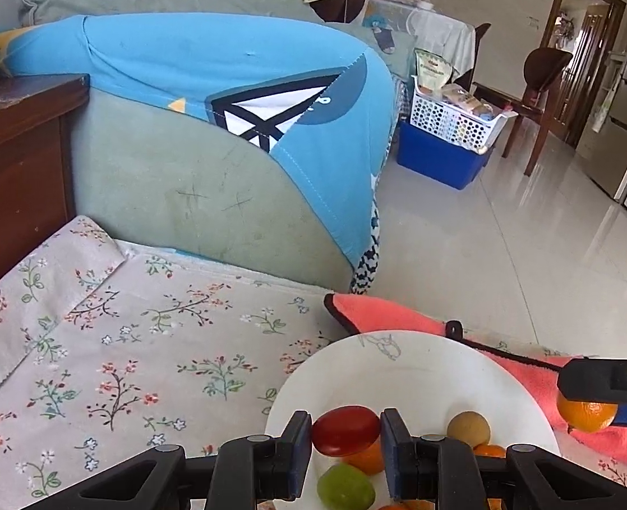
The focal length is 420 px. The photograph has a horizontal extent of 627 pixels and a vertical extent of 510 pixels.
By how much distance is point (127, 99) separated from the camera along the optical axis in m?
0.357

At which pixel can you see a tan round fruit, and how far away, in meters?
(469,427), 0.240 meters

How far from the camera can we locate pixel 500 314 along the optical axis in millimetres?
1000

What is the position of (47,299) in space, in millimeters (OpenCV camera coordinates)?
(-232, 29, 311)

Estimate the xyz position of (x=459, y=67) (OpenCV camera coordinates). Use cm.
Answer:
(81.4, -112.4, 218.0)

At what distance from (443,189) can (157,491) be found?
1.760 meters

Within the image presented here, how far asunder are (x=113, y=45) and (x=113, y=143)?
101mm

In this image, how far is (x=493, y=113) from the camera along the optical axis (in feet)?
5.154

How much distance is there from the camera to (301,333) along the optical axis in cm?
34.9

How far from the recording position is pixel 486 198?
171.4 cm

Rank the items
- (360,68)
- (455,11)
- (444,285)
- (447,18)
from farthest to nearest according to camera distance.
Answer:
(455,11) > (447,18) > (444,285) > (360,68)

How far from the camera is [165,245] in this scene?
0.428 m

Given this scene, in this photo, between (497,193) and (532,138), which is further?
(532,138)

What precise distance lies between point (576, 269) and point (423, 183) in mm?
713

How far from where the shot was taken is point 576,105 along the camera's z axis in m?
3.932

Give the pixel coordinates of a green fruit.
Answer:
[346, 491]

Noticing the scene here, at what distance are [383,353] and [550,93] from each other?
7.832 ft

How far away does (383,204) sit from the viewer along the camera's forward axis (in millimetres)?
1435

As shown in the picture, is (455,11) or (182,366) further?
(455,11)

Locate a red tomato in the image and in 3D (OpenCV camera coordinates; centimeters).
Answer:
(346,431), at (1.1, 5.9, 13.2)
